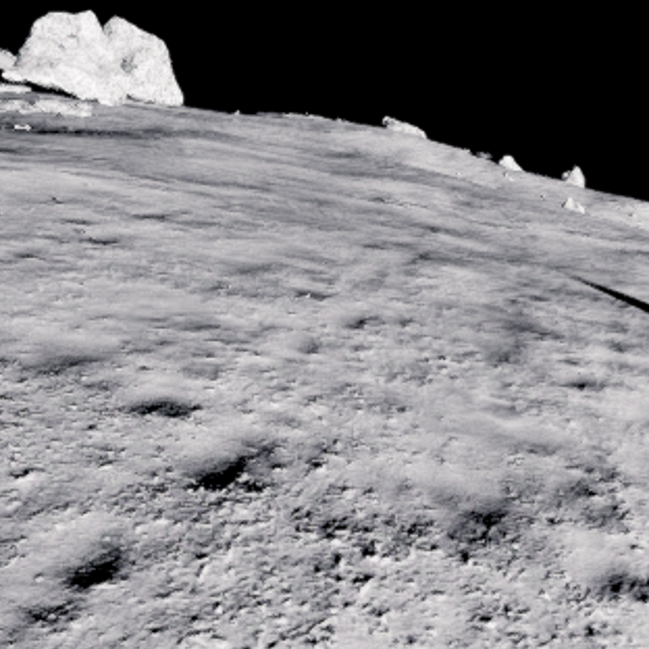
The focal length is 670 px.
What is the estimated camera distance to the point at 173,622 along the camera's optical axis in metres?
4.18

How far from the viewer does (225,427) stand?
20.4ft

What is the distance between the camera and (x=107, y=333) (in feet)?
24.2

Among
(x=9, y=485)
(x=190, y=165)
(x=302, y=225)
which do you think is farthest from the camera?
(x=190, y=165)

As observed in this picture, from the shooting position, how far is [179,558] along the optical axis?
15.2 feet

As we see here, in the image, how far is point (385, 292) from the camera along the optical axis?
437 inches

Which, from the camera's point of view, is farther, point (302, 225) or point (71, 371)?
point (302, 225)

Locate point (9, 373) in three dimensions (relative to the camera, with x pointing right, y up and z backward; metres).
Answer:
(-2.91, -0.42, -6.23)

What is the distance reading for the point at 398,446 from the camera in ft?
21.7

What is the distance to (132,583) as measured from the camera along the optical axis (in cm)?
437

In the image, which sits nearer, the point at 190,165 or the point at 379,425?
the point at 379,425

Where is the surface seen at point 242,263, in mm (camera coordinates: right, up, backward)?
(-1333, 1034, -10752)

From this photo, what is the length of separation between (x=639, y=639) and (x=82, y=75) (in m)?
41.9

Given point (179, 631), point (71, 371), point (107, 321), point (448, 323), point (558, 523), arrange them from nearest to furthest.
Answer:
point (179, 631) → point (558, 523) → point (71, 371) → point (107, 321) → point (448, 323)

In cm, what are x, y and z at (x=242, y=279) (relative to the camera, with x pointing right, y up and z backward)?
(-123, 71, -999)

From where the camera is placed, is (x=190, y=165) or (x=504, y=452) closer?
(x=504, y=452)

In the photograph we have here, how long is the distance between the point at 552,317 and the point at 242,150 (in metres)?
18.5

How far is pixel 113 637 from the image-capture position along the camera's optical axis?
3.99 m

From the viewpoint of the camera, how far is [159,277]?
930cm

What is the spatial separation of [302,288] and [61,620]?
6.79 m

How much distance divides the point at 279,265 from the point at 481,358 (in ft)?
12.3

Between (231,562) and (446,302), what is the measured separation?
7456 millimetres

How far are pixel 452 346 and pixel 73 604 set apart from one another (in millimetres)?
6405
